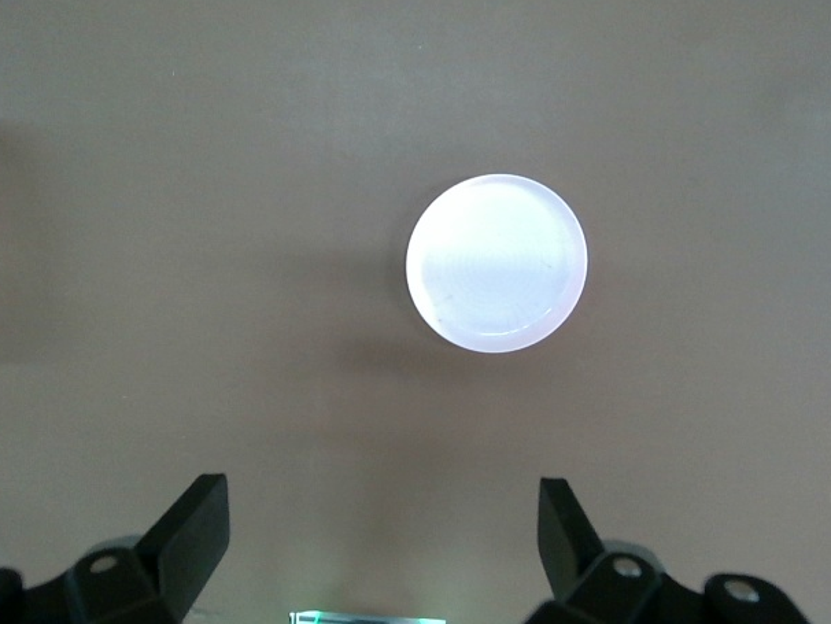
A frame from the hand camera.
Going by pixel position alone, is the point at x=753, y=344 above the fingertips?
yes
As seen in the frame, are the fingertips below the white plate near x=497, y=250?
yes
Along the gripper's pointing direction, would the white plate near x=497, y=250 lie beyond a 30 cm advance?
yes
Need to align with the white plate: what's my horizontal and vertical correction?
right by 9.1 cm, then up by 6.3 cm
